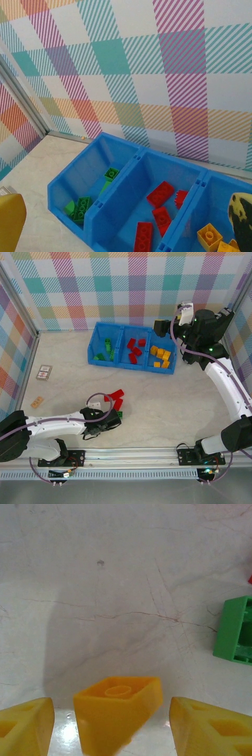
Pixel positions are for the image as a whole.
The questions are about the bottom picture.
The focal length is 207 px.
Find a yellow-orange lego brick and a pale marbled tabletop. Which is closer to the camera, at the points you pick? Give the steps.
Yellow-orange lego brick: pixel (117, 711), depth ≈ 8.4 cm
Pale marbled tabletop: pixel (75, 582), depth ≈ 11.9 cm
Comparison: 8.4 < 11.9
Closer: yellow-orange lego brick
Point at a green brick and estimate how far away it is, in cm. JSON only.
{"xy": [251, 632], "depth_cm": 9.9}
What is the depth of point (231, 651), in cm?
9.9
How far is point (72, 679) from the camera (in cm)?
12.0
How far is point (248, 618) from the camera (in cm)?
10.6
